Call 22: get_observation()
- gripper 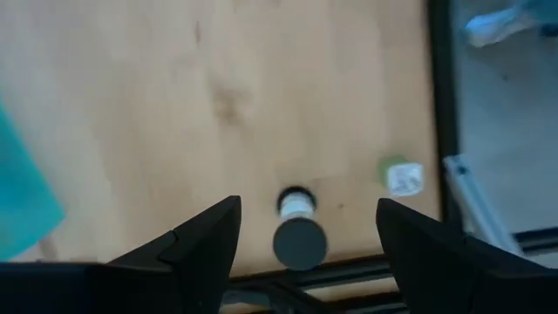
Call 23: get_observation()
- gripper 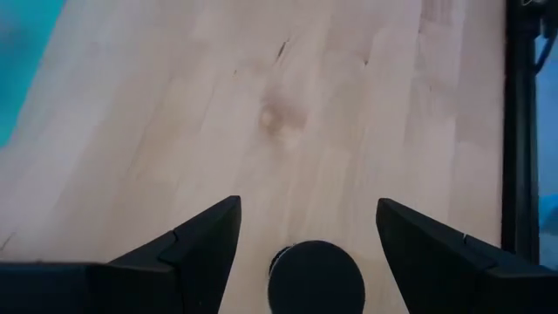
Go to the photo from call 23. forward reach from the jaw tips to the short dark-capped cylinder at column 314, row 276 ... 1.0 centimetres
